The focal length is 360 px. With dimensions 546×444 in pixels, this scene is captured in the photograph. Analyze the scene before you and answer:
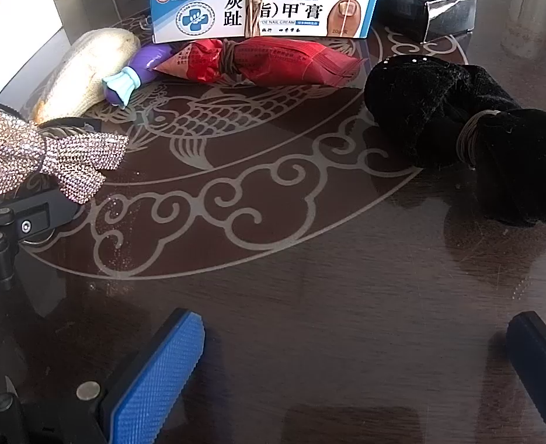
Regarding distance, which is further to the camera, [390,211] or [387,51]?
[387,51]

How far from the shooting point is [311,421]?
3.91 inches

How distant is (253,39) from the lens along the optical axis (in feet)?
0.595

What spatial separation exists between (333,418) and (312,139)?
4.75 inches

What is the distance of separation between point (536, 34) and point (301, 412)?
321 mm

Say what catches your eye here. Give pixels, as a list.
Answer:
- bow (37, 154)

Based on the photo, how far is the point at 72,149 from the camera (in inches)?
5.93

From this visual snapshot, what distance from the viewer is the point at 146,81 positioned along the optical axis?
0.214 metres

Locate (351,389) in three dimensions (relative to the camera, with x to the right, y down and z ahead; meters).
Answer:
(0.022, 0.053, 0.103)

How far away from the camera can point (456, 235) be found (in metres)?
0.125

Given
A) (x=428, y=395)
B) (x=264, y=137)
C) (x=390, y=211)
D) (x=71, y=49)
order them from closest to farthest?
(x=428, y=395), (x=390, y=211), (x=264, y=137), (x=71, y=49)

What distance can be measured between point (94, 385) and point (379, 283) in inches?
3.81

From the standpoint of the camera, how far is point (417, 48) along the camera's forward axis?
0.206 meters

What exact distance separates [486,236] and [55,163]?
18.9cm

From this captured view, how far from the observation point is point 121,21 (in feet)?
1.061

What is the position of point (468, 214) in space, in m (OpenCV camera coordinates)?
(0.077, -0.003, 0.129)

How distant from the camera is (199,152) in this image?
6.87 inches

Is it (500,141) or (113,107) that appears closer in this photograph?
(500,141)
